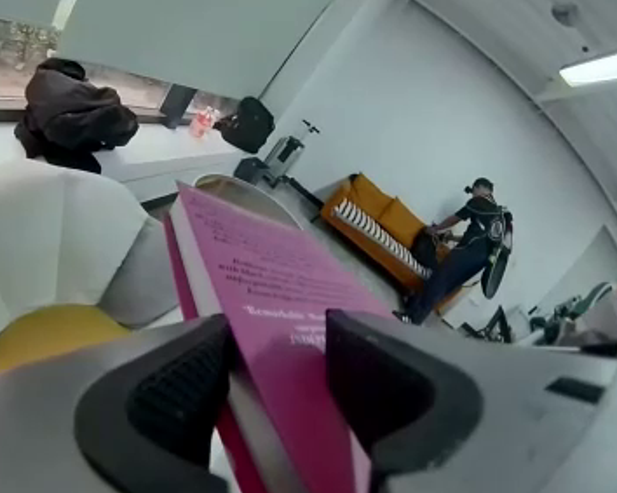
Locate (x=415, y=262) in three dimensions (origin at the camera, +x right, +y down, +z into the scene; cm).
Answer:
(115.8, 19.3, 284.6)

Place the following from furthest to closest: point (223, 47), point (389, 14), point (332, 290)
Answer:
point (389, 14), point (223, 47), point (332, 290)

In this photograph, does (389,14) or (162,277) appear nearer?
(162,277)

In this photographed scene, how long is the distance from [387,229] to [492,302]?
5.823 ft

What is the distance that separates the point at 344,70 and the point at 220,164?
1.99 metres

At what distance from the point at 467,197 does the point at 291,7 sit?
2.84 m

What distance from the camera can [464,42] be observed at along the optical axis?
2.26 m

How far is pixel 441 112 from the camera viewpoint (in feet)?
8.63

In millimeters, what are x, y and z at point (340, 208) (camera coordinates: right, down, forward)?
(330, -380, 2646)

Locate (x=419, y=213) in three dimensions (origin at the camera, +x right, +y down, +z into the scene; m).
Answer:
(1.357, -0.369, 3.142)

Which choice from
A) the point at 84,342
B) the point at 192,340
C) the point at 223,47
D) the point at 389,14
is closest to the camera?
the point at 192,340

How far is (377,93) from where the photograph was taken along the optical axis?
2.63 metres

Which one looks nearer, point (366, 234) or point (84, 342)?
point (84, 342)

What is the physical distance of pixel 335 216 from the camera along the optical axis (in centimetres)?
263.2

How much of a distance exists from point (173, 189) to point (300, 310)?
1.44 metres

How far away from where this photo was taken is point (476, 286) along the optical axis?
10.157 feet

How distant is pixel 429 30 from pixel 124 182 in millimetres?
3363

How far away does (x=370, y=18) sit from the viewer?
1.94 m

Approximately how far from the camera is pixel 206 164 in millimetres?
1453

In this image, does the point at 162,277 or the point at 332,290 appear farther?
the point at 162,277

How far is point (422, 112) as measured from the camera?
266.0 cm

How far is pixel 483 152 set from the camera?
2.74m

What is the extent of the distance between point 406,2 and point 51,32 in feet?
11.17
